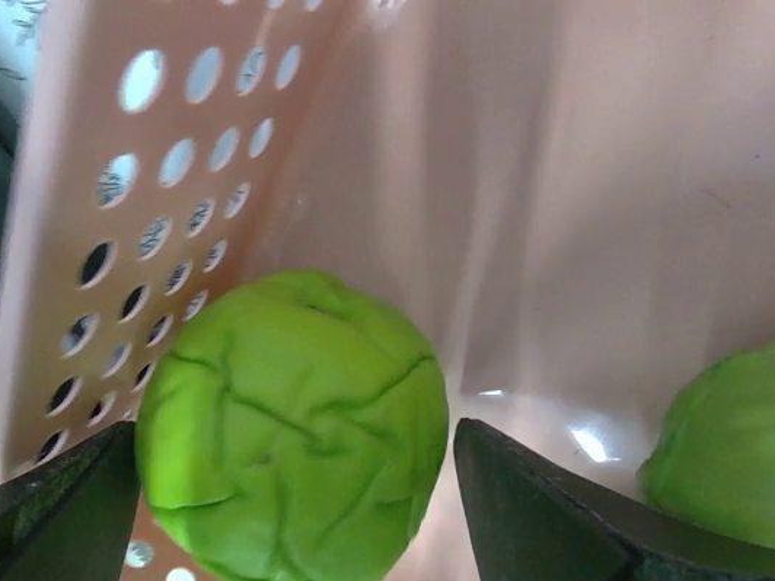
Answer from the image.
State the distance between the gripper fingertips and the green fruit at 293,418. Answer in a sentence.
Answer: The distance from the fingertips to the green fruit at 293,418 is 3.2 cm.
